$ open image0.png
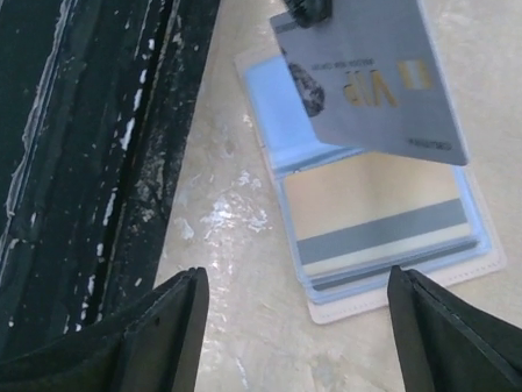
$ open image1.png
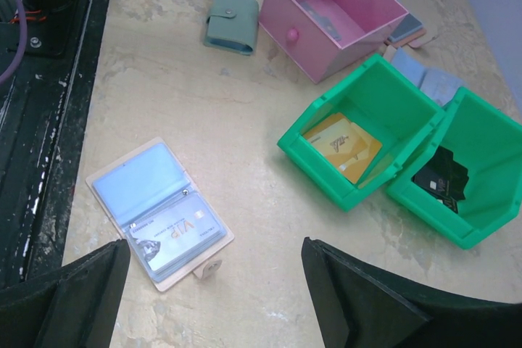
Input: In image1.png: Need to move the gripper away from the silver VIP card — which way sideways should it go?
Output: Right
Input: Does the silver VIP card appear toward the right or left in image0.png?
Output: Right
